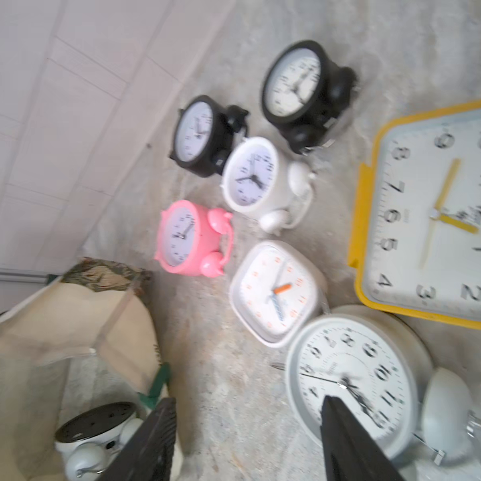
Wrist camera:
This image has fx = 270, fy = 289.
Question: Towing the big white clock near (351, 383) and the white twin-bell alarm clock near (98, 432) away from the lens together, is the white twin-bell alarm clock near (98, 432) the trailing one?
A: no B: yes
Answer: A

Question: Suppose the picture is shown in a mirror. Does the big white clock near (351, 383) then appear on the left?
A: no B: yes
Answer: B

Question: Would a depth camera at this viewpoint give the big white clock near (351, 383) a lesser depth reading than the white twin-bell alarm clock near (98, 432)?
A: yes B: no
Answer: A

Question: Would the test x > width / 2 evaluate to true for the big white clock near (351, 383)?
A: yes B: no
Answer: A

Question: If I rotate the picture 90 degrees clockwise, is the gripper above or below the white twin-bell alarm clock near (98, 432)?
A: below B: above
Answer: A

